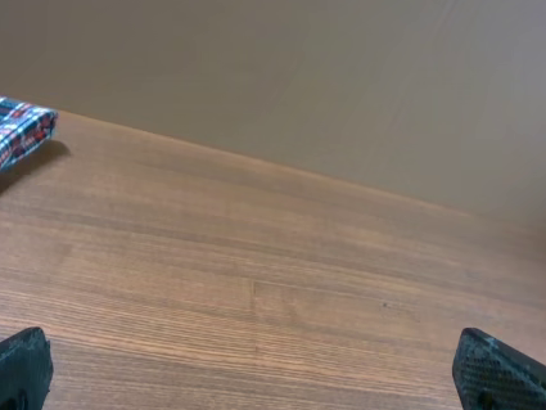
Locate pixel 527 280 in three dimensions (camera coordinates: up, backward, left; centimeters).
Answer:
(-10.3, -57.5, -34.4)

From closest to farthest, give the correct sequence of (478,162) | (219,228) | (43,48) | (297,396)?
1. (297,396)
2. (219,228)
3. (43,48)
4. (478,162)

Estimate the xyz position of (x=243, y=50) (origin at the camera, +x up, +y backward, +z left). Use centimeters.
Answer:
(20.5, -55.0, 4.0)

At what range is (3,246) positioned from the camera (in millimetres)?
326

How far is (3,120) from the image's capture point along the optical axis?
420 mm

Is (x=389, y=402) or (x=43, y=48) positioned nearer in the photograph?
(x=389, y=402)

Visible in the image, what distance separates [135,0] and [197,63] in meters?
0.10

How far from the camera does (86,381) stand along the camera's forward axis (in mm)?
257

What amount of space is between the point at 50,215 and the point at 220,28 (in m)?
0.32

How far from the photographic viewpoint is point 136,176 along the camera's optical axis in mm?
482

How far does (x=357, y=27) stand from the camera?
546 mm

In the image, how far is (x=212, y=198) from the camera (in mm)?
493

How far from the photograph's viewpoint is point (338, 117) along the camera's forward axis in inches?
24.09

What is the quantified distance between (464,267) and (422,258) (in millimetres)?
64

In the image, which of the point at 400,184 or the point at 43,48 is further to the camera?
the point at 400,184

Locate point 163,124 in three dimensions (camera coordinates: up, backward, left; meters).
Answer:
(0.116, -0.592, 0.157)

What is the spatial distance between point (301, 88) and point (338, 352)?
14.57 inches

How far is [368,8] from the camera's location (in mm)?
535

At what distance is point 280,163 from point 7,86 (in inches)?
15.62

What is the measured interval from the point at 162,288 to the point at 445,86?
1.593 feet

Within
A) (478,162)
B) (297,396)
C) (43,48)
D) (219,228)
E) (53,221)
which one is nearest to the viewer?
(297,396)

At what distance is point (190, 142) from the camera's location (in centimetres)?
60.8
